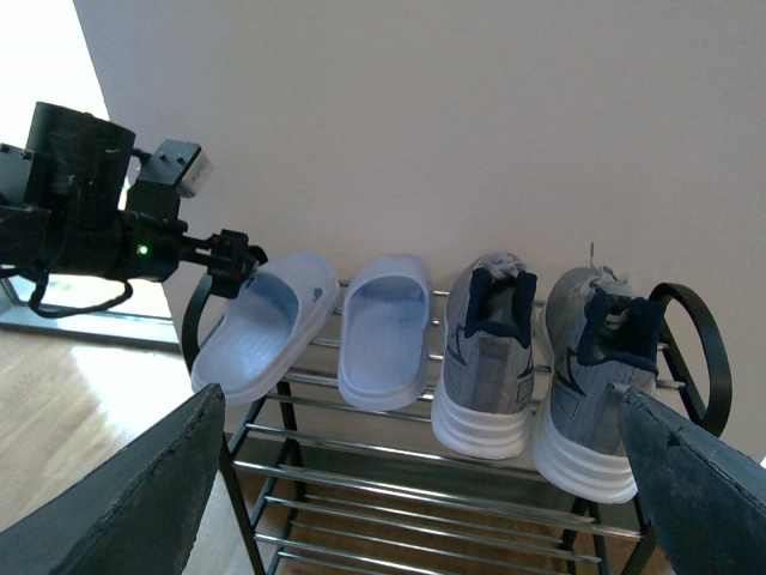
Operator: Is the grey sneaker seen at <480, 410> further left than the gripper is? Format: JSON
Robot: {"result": false}
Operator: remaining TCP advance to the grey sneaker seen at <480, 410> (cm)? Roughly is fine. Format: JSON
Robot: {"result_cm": 19}
